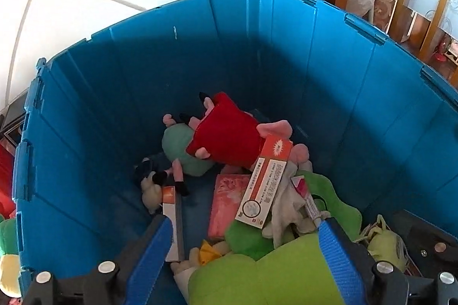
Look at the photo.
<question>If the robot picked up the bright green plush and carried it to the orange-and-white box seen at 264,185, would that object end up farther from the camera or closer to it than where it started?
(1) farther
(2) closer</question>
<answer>(1)</answer>
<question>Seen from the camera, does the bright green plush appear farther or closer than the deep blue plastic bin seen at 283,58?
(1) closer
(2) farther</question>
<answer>(1)</answer>
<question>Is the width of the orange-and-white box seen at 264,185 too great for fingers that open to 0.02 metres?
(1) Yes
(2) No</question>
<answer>(1)</answer>
